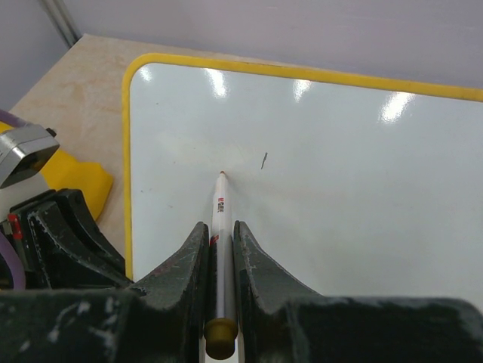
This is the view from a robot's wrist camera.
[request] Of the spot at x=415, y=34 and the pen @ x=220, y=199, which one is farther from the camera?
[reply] the spot at x=415, y=34
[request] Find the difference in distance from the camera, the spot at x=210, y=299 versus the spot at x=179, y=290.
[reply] 0.9 inches
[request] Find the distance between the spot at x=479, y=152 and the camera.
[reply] 6.8 inches
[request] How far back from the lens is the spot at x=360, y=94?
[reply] 7.1 inches
